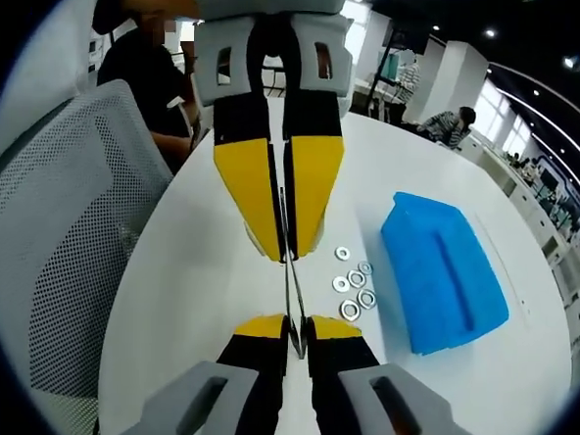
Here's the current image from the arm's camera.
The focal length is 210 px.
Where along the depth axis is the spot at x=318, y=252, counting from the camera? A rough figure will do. Around 0.20 m.
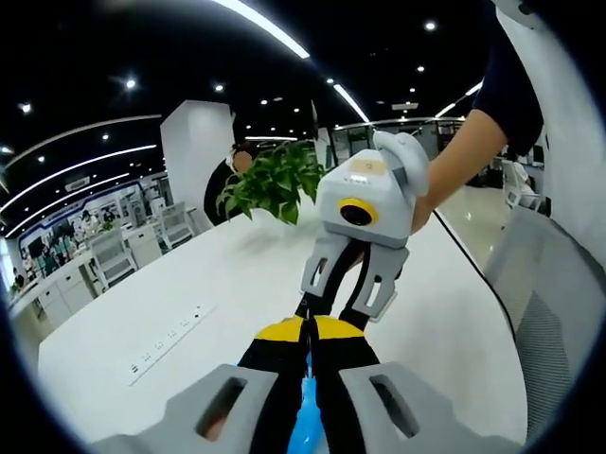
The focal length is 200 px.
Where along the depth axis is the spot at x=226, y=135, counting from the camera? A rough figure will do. Around 3.20 m.
